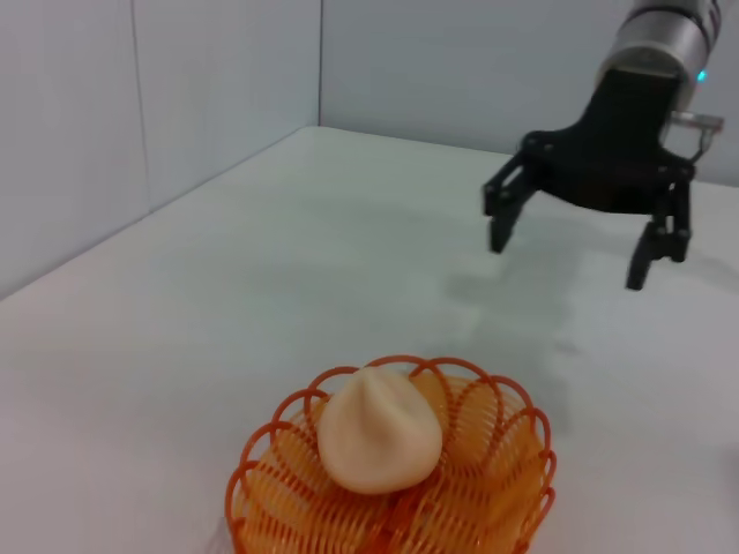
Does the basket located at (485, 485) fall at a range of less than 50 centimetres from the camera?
Yep
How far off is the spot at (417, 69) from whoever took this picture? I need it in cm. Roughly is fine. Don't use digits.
Ninety centimetres
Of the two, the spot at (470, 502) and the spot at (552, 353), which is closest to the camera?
The spot at (470, 502)
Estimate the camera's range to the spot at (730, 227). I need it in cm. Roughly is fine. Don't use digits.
Seventy-three centimetres
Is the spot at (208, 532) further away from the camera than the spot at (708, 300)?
Nope
